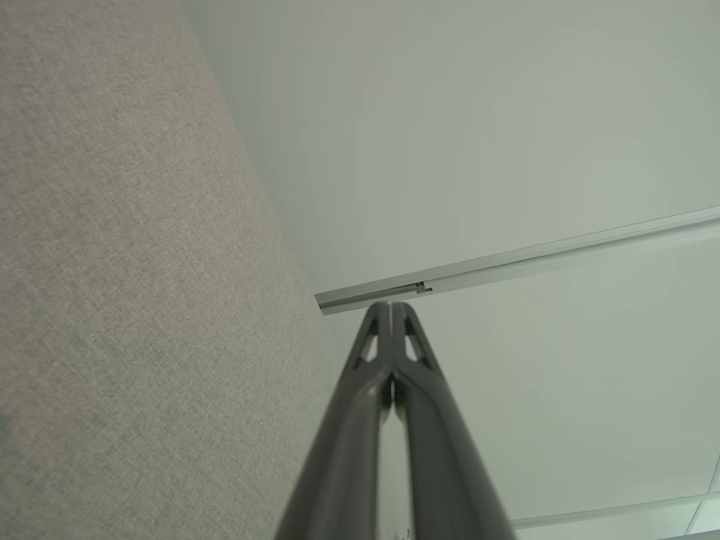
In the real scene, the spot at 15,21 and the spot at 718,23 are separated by 31.0 in, point to point.
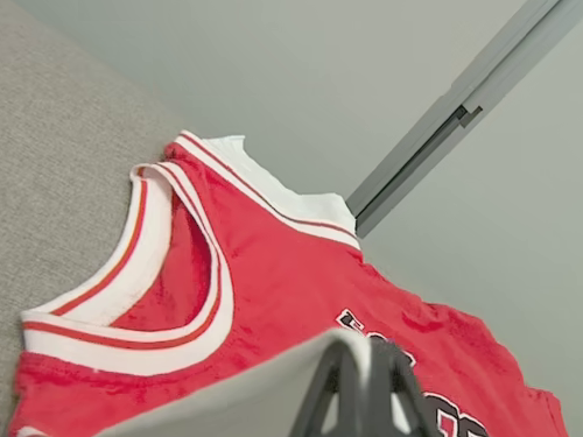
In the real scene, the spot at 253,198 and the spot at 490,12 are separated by 17.0 in, point to point.
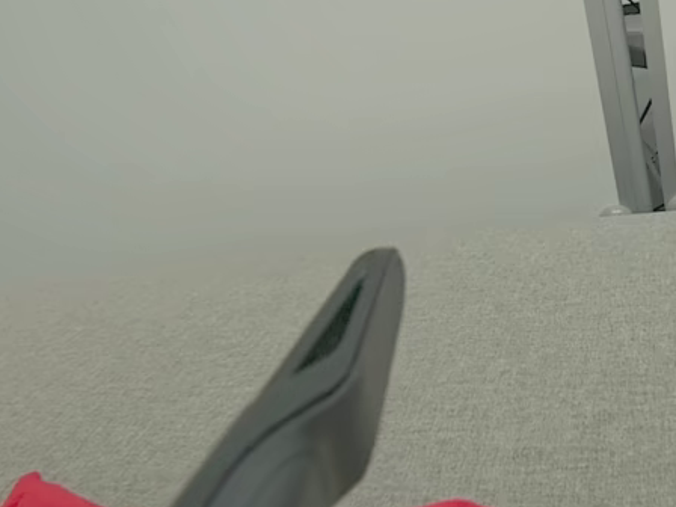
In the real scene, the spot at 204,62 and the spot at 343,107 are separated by 5.9 in, point to point.
